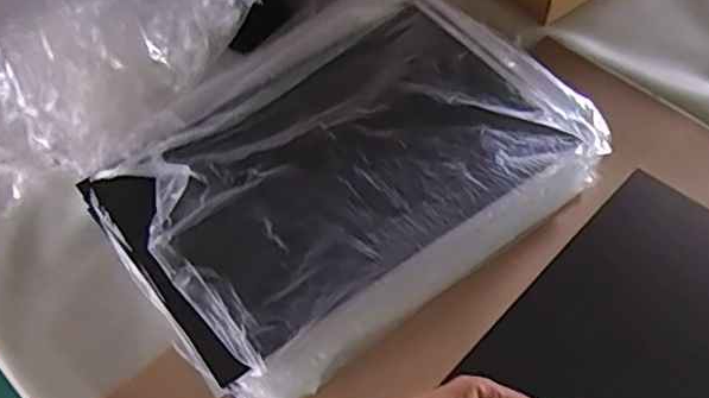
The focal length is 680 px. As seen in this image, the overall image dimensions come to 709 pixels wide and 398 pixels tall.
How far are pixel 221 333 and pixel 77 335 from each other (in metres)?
0.168

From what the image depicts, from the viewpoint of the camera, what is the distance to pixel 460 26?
0.724 metres

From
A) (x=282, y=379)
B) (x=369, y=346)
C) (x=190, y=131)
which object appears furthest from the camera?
(x=190, y=131)

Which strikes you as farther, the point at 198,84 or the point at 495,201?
the point at 198,84

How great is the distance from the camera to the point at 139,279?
0.598 metres

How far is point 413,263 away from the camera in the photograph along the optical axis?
1.784 ft

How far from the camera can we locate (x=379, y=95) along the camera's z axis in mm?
655

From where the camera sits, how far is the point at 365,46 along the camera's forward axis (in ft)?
2.322

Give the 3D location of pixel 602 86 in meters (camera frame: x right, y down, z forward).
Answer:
(0.258, -0.117, 0.710)

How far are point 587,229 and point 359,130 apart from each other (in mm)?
221

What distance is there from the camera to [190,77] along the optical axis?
69.6cm

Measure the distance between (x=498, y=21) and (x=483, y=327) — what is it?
40.0 cm

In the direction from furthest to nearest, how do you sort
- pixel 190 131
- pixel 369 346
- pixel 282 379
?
pixel 190 131, pixel 369 346, pixel 282 379

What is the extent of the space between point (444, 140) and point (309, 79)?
15.7 centimetres

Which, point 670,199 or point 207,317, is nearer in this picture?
point 207,317

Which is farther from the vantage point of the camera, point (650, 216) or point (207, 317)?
point (650, 216)

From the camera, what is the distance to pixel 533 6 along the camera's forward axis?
77.9 cm

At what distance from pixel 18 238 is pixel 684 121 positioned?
666mm

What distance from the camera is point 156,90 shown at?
0.696 meters

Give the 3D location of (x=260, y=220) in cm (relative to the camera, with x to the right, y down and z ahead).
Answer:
(-7.9, 1.8, 57.8)

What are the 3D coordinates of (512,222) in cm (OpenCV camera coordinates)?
(13.7, 2.1, 58.6)

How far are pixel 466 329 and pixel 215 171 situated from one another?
0.262m

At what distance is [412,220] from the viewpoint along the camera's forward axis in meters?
0.566
